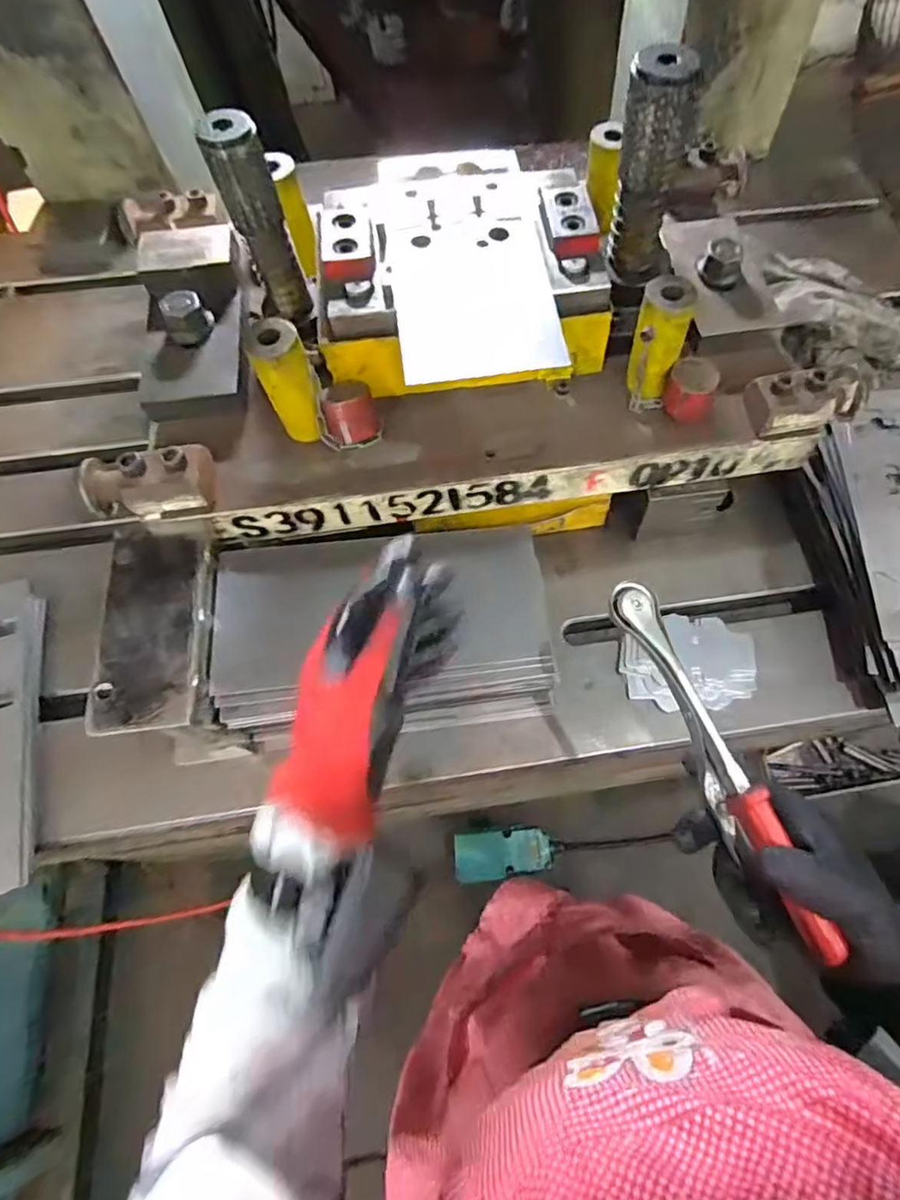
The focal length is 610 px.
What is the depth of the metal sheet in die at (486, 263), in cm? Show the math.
Edges: (454, 173), (488, 379)
Real span ≈ 16.9 cm
Span in the image = √((488 - 454)² + (379 - 173)²) = 209 px
Distance from the camera = focal length · real span / span in the image = 610 · 16.9 / 209 = 49.3 cm
